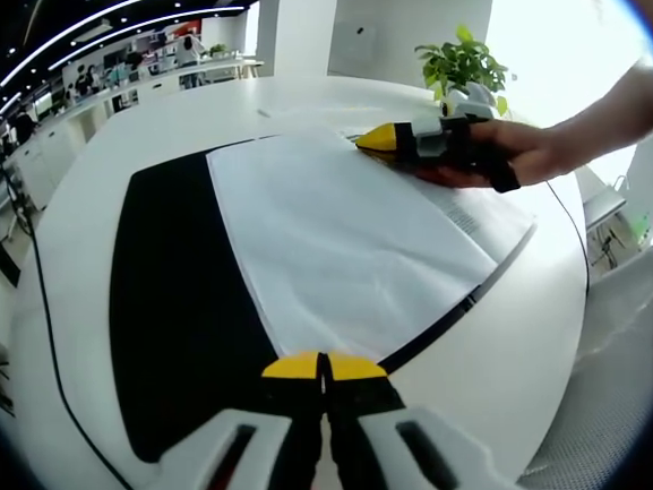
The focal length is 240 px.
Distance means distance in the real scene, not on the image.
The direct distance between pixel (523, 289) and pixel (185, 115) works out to 0.636 m.
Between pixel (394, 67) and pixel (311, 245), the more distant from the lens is pixel (394, 67).
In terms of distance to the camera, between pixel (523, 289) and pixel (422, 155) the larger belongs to pixel (422, 155).
